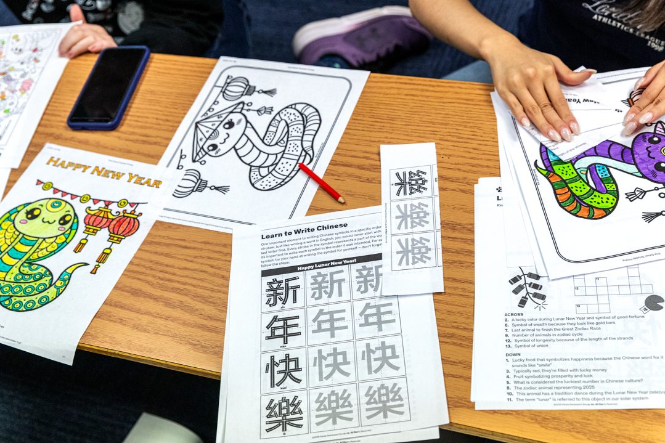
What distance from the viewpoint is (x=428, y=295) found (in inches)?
22.1

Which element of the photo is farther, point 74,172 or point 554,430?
point 74,172

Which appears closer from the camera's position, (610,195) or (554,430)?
(554,430)

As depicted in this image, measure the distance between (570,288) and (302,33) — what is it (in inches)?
47.2

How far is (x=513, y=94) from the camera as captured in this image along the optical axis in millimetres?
676

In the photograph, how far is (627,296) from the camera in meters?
0.53

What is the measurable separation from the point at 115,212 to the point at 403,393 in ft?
1.40

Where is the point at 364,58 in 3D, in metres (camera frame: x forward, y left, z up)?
(1.42, -0.09, 0.44)

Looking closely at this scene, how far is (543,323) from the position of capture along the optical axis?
527 mm

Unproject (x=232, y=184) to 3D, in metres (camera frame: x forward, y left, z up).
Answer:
(0.68, 0.13, 0.05)

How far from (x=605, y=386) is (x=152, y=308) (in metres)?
0.48

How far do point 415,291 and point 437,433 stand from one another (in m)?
0.14

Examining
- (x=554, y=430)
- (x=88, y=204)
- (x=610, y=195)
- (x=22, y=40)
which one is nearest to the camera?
(x=554, y=430)

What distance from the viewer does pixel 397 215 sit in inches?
24.3

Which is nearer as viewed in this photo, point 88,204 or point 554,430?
point 554,430

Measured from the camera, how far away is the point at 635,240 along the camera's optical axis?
55cm

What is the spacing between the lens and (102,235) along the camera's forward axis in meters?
0.66

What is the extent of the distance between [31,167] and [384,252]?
0.52 meters

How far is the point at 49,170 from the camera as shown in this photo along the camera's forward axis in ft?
2.40

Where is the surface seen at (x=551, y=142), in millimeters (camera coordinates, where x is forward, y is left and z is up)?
(634, -265, 95)

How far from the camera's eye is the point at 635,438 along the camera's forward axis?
1.53ft

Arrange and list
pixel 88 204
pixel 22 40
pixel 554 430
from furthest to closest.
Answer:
pixel 22 40
pixel 88 204
pixel 554 430

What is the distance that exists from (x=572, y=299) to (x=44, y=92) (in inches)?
31.9
